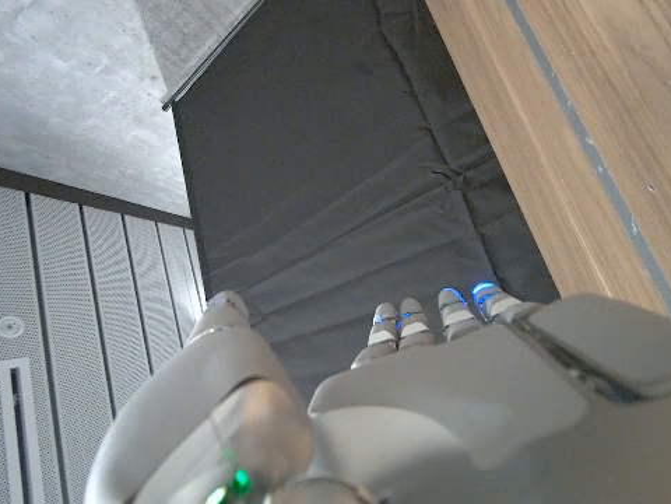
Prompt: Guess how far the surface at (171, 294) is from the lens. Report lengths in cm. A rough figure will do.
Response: 163 cm.

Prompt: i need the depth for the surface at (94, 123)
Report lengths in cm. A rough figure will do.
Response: 116 cm.

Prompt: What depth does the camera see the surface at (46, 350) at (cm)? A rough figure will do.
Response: 108 cm.

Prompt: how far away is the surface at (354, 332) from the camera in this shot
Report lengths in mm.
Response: 729 mm.

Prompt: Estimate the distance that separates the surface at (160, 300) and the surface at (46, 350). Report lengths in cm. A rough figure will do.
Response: 51 cm.

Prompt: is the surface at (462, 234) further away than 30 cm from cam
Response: Yes.

